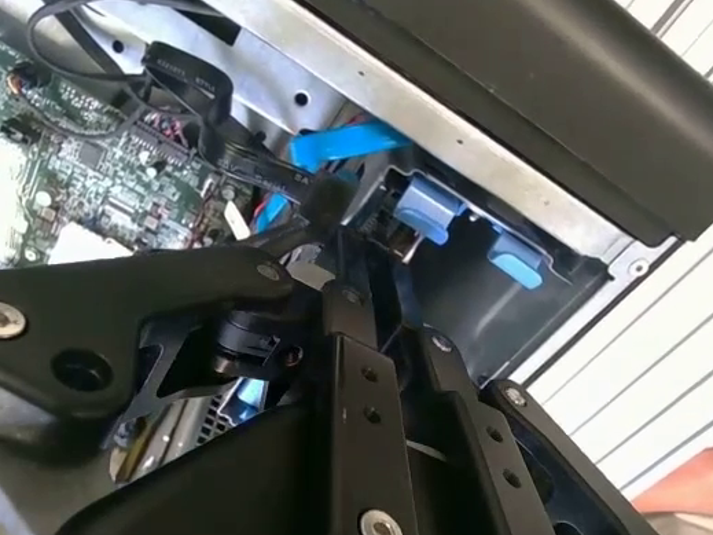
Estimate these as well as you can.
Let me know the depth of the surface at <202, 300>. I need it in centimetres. 9.4 centimetres, roughly.
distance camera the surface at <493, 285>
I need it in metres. Close to 0.213 metres.
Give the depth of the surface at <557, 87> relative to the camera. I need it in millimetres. Its depth is about 126 millimetres.
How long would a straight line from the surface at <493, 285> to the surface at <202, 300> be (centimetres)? approx 14.3 centimetres
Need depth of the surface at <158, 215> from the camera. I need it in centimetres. Somewhere near 30.6 centimetres.
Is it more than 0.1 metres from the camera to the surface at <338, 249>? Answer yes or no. yes
